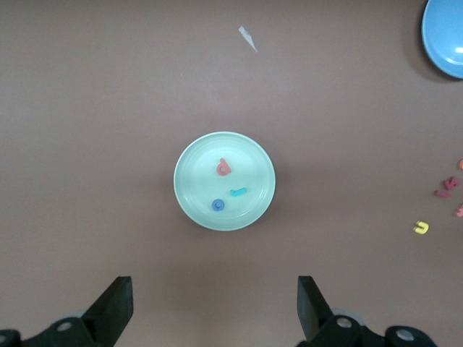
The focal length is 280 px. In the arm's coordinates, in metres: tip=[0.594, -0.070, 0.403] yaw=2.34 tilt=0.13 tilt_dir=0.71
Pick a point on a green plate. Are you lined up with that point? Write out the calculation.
Green plate: pixel (224, 175)
Going straight down, the gripper lands at: (230, 164)
Offset right in the picture ≈ -0.011 m
Offset up in the picture ≈ -0.021 m
Picture right, in the arm's axes = (cos(yaw), sin(yaw)) = (cos(2.34), sin(2.34)) = (-0.696, 0.718)
Picture up, in the arm's axes = (-sin(yaw), cos(yaw)) = (-0.718, -0.696)
Move = offset right · picture right + offset up · picture up = -0.011 · (-0.696, 0.718) + (-0.021) · (-0.718, -0.696) = (0.023, 0.007) m
New position = tip + move = (0.594, -0.070) + (0.023, 0.007) = (0.617, -0.063) m
Distance to move = √(0.023² + 0.007²) = 0.024 m
Lined up (within 0.02 m)? 0.024 ≥ 0.02, so no
